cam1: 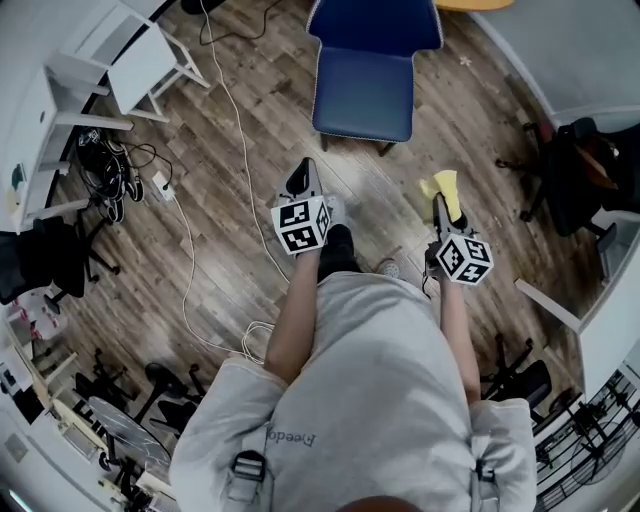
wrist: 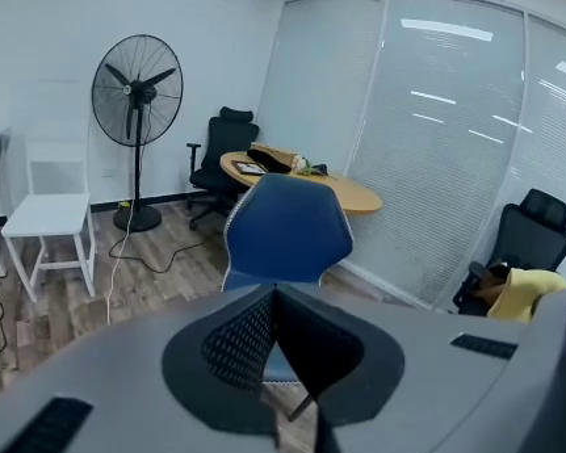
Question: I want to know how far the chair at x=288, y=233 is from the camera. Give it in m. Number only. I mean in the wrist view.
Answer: 0.70

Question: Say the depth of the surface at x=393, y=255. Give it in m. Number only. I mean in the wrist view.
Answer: 1.47

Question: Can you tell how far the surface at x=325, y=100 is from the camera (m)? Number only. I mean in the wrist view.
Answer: 1.43

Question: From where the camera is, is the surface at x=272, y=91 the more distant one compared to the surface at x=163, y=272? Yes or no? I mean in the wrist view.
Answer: Yes

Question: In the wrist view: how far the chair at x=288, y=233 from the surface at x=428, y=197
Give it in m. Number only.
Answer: 1.13

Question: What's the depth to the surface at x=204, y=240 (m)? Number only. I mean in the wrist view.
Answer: 1.52

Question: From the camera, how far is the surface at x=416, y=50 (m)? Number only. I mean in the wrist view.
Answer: 0.90

